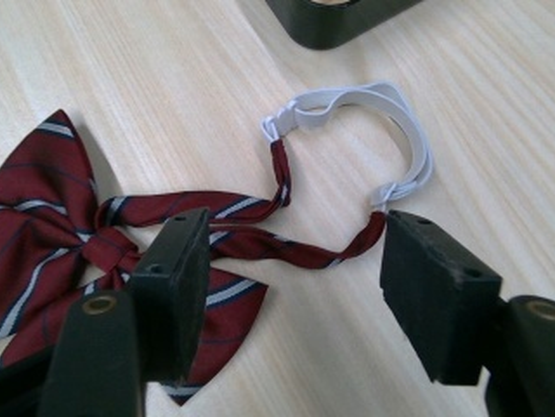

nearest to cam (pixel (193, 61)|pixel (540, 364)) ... Pixel (540, 364).
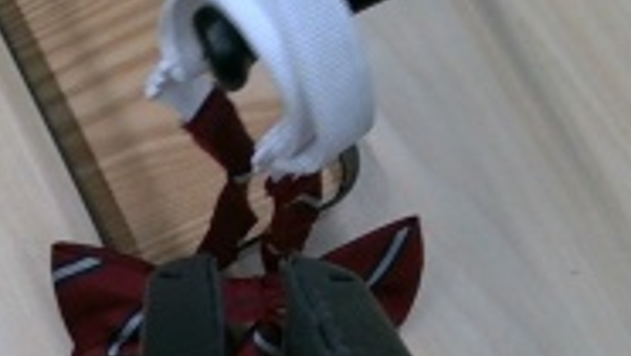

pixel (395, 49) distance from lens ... 32 cm.
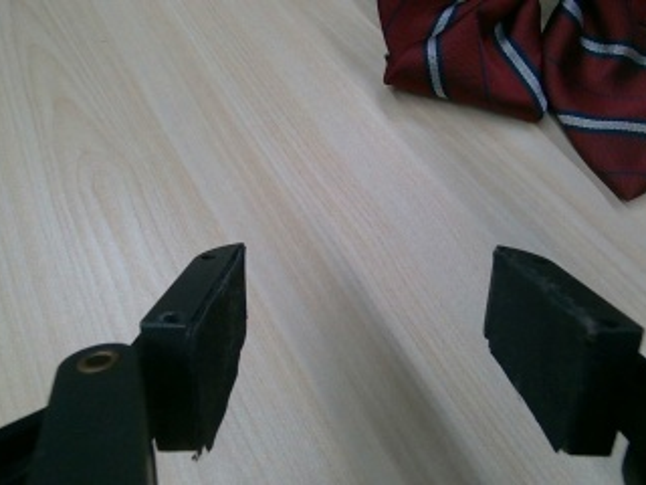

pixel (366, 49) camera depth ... 20 cm.
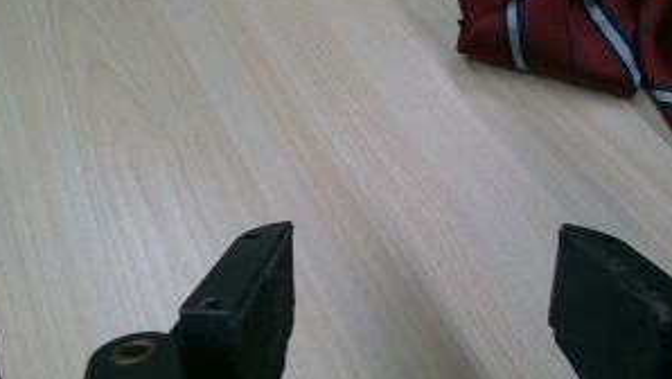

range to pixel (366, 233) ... 17 cm.
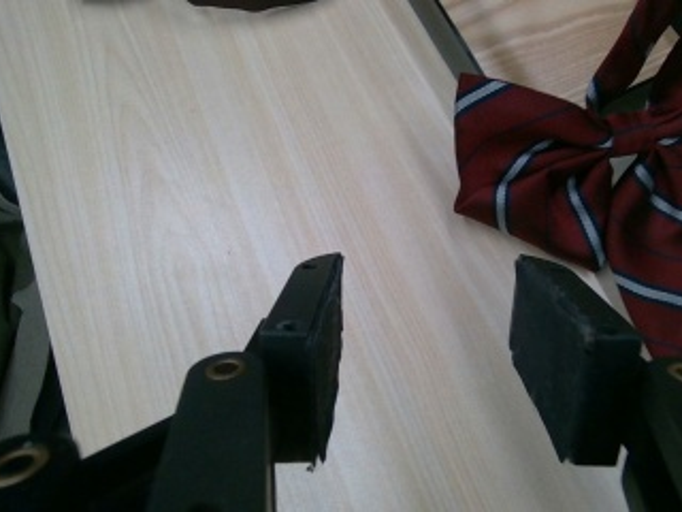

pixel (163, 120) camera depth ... 25 cm.
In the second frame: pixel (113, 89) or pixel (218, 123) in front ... Pixel (218, 123).
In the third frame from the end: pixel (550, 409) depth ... 8 cm.
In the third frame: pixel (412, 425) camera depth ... 15 cm.
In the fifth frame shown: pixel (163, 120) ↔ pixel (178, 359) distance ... 12 cm.
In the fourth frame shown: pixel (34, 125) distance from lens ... 22 cm.
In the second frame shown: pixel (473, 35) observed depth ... 33 cm.
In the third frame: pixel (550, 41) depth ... 17 cm.
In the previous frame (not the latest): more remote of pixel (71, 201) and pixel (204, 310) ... Pixel (71, 201).
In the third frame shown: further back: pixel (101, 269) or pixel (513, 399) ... Pixel (101, 269).
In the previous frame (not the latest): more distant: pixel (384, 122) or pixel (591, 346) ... Pixel (384, 122).
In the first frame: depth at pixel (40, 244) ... 15 cm.
